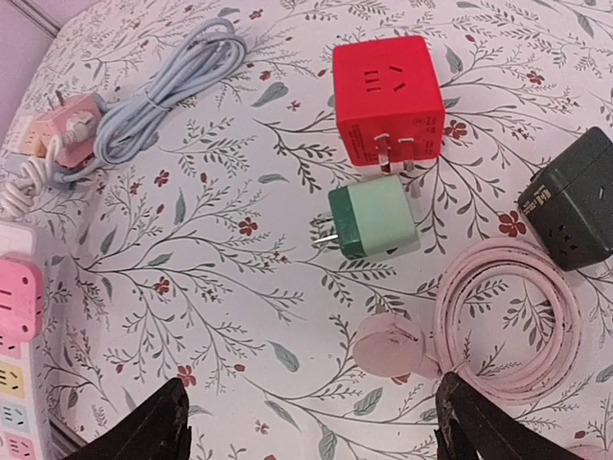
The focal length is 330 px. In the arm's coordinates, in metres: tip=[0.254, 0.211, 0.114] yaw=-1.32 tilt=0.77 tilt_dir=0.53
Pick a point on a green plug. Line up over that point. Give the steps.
Green plug: pixel (373, 219)
Going straight down, the gripper lands at: (355, 361)
Error right in the image ≈ 0.017 m
Error up in the image ≈ 0.079 m
Image right, in the arm's axes = (cos(yaw), sin(yaw)) = (cos(-1.32), sin(-1.32)) = (0.248, -0.969)
Image up, in the arm's axes = (-sin(yaw), cos(yaw)) = (0.969, 0.248)
Move = error right × image right + error up × image up = 0.017 × (0.248, -0.969) + 0.079 × (0.969, 0.248) = (0.081, 0.003) m
New position = tip + move = (0.254, 0.211) + (0.081, 0.003) = (0.335, 0.214) m
Length of the move = √(0.081² + 0.003²) = 0.081 m
Lined up already (within 0.02 m)? 0.081 ≥ 0.02, so no
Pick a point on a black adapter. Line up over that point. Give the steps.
Black adapter: pixel (575, 196)
Going straight down, the gripper lands at: (355, 361)
Error right in the image ≈ 0.123 m
Error up in the image ≈ 0.071 m
Image right, in the arm's axes = (cos(yaw), sin(yaw)) = (cos(-1.32), sin(-1.32)) = (0.248, -0.969)
Image up, in the arm's axes = (-sin(yaw), cos(yaw)) = (0.969, 0.248)
Move = error right × image right + error up × image up = 0.123 × (0.248, -0.969) + 0.071 × (0.969, 0.248) = (0.099, -0.102) m
New position = tip + move = (0.254, 0.211) + (0.099, -0.102) = (0.353, 0.109) m
Length of the move = √(0.099² + (-0.102)²) = 0.142 m
Lined up already (within 0.02 m)? 0.142 ≥ 0.02, so no
